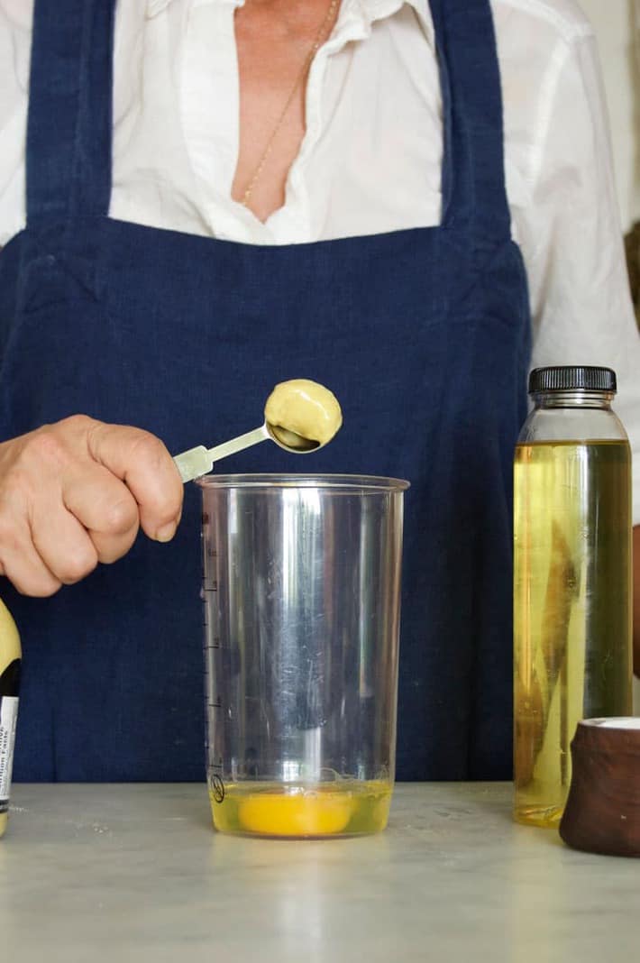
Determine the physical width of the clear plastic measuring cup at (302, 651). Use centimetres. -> 7.8
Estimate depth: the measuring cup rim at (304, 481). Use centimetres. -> 80.7
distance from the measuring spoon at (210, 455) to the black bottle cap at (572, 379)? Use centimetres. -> 15.7
